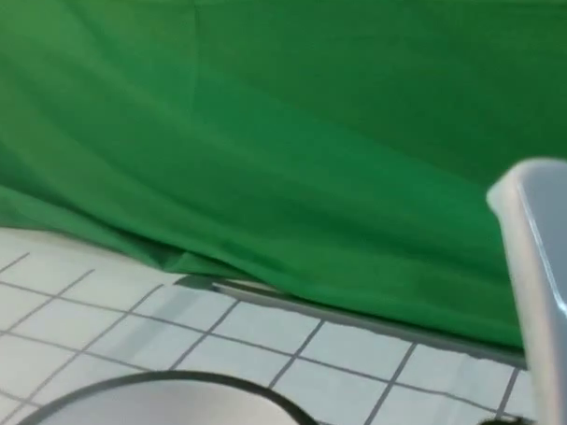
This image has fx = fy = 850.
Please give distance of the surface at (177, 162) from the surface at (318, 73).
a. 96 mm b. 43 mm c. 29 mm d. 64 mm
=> a
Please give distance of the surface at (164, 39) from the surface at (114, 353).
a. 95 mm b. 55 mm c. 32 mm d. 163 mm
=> d
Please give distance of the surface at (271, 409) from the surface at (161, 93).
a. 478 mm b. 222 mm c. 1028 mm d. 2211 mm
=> b
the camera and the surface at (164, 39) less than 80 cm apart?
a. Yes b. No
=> a
